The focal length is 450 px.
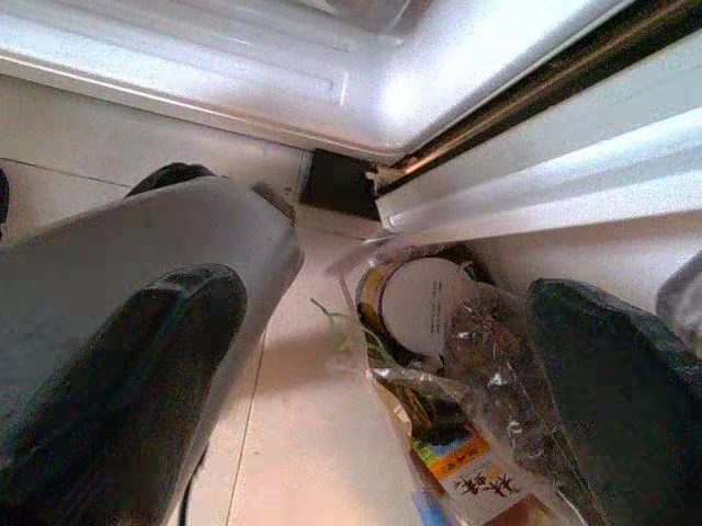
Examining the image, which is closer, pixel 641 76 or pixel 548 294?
pixel 548 294

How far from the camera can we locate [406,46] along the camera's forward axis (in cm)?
44.7

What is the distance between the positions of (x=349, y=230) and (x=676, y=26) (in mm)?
443

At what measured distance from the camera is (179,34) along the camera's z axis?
421 millimetres

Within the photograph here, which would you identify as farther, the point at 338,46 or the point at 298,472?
the point at 298,472

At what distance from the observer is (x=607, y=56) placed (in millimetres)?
189

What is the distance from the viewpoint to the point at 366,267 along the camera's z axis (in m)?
0.587

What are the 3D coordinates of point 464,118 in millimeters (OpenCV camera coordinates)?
(90, -111, 353)

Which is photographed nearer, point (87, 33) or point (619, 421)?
point (619, 421)

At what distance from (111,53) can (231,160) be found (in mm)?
160

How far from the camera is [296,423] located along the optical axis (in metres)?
0.575

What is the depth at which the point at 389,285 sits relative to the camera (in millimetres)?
502

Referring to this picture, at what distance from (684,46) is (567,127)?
0.191 ft

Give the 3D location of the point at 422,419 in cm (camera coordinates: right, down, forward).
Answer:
(8.4, 19.0, 52.3)

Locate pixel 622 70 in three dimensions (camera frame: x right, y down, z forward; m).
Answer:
(0.107, -0.074, 0.175)

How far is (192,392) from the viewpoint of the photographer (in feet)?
0.261

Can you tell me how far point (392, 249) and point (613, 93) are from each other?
37.5 centimetres

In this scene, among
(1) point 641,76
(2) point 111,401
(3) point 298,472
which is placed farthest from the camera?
(3) point 298,472

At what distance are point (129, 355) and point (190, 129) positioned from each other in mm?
515

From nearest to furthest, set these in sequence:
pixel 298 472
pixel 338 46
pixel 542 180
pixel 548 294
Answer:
pixel 548 294 < pixel 542 180 < pixel 338 46 < pixel 298 472

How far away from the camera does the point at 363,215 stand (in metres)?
0.583

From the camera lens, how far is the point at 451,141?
363mm

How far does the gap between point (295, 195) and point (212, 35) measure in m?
0.203
